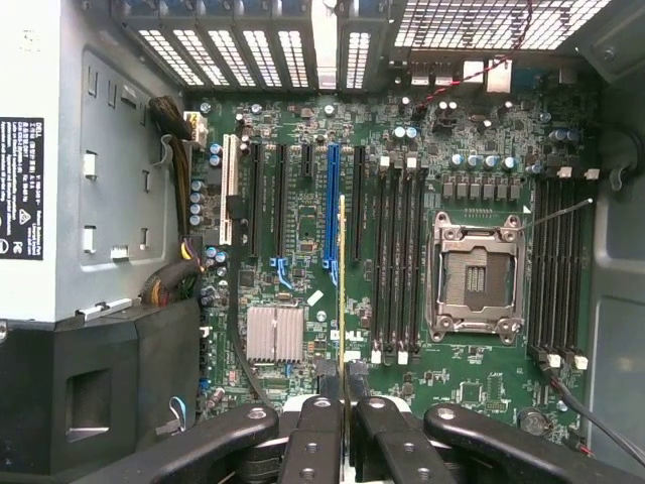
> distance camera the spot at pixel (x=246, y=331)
32.4cm
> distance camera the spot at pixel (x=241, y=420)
9.5cm
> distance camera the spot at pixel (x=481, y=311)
31.4cm
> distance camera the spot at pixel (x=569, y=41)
26.3cm
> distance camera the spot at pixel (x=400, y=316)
31.8cm
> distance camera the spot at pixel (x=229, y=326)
32.5cm
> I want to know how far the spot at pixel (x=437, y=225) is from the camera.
31.7cm
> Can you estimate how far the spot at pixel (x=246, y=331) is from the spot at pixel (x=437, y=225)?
17.7cm
